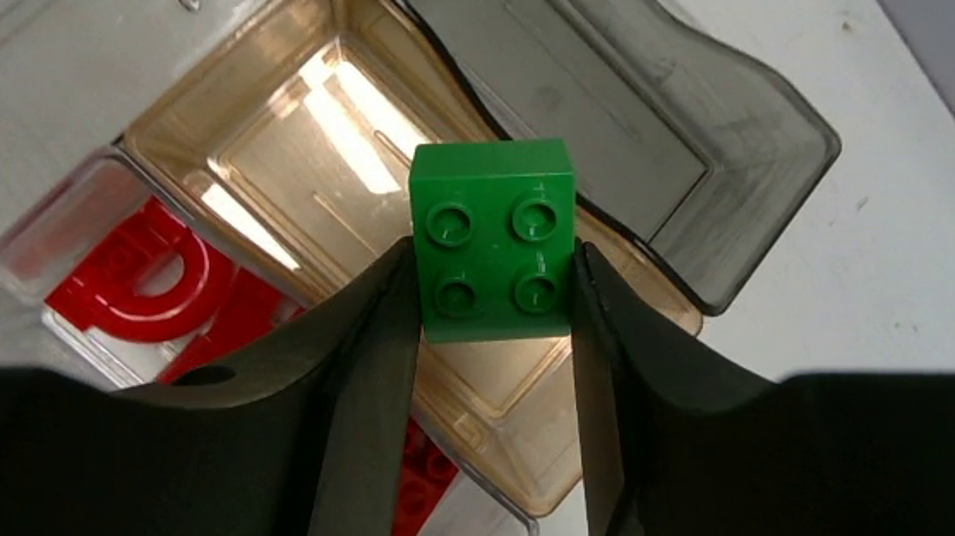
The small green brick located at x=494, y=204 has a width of 3.1 centimetres.
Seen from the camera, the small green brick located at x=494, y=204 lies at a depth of 13.2 centimetres.
